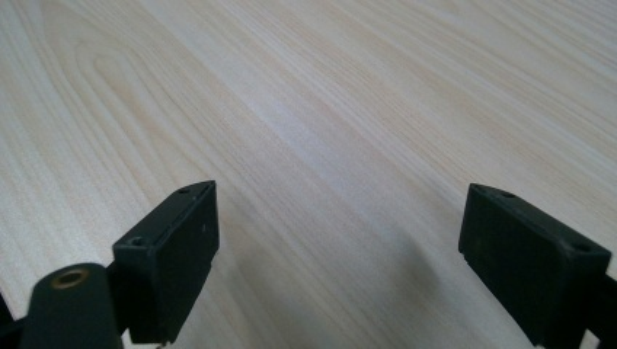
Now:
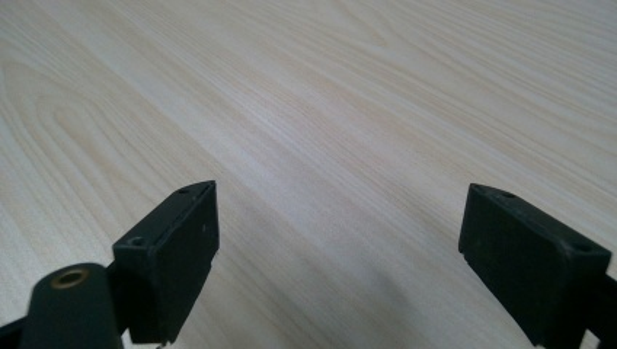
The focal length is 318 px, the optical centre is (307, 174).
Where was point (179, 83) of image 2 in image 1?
[228, 38]
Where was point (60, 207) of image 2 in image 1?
[98, 163]
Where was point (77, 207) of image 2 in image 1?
[117, 164]
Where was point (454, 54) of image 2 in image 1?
[538, 28]
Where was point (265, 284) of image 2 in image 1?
[317, 268]
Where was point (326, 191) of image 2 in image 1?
[388, 171]
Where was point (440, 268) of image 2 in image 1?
hidden
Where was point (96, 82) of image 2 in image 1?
[138, 30]
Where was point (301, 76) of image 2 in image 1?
[363, 40]
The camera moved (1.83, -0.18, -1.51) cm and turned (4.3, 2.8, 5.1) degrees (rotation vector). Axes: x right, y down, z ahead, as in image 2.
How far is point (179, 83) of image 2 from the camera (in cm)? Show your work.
Same point in image 1: (228, 38)
Lens distortion: small
Without the rotation = (228, 38) rotated by (-4.3, -2.8, -5.1) degrees = (203, 72)
Disparity in x = 203 - 179 = 24 px
Pixels from centre = 203 - 307 = -104 px
Depth = (focal length · move right - pixels from centre · move ahead) / disparity = (318 · 1.83 - (-104) · (-1.51)) / 24 = (581.94 - 157.04) / 24 = 424.9 / 24 = 17.7 cm
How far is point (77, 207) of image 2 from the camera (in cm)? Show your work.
Same point in image 1: (117, 164)
Lens distortion: small
Without the rotation = (117, 164) rotated by (-4.3, -2.8, -5.1) degrees = (96, 206)
Disparity in x = 96 - 77 = 19 px
Pixels from centre = 96 - 307 = -211 px
Depth = (focal length · move right - pixels from centre · move ahead) / disparity = (318 · 1.83 - (-211) · (-1.51)) / 19 = (581.94 - 318.61) / 19 = 263.33 / 19 = 13.9 cm
